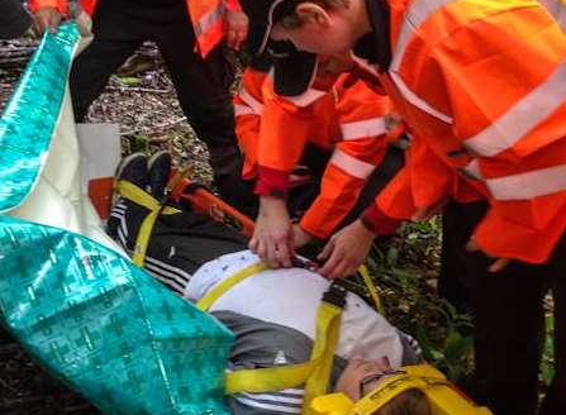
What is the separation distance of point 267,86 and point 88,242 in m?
0.98

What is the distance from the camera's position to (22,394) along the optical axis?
286cm

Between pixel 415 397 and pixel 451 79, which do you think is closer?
pixel 451 79

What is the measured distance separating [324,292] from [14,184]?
1.16 metres

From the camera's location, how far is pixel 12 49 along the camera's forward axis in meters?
5.38

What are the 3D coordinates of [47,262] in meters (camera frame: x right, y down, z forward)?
(-0.72, 0.17, 2.31)

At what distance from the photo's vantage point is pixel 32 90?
3.02 metres

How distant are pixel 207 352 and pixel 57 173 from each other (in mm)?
1068

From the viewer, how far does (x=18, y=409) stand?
9.17ft

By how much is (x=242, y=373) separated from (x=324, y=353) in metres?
0.27

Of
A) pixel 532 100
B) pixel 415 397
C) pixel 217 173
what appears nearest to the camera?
pixel 532 100

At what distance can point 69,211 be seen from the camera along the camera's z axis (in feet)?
9.61

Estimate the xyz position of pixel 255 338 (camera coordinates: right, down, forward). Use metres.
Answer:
(-0.09, 0.45, 2.58)

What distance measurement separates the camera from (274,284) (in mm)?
2744

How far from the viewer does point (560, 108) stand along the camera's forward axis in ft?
5.36

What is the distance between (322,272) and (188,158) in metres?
2.38

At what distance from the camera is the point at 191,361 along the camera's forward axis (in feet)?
7.78

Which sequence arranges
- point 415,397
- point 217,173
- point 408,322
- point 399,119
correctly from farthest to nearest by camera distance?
point 217,173 > point 408,322 > point 399,119 > point 415,397

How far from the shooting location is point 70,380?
7.79 feet

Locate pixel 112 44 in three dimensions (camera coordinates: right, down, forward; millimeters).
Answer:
(-887, -845, 3814)

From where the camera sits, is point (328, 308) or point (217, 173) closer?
point (328, 308)

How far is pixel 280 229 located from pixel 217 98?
4.49 ft
